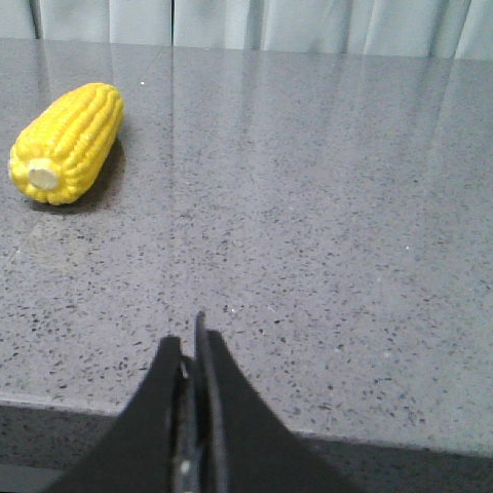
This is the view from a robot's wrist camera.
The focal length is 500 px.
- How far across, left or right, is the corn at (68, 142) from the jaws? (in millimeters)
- The lateral shift required before the jaws line up with the corn at (68, 142) is 70mm left.
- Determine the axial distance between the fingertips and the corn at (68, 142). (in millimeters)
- The fingertips would draw even with the corn at (68, 142) after a forward move of 190mm.
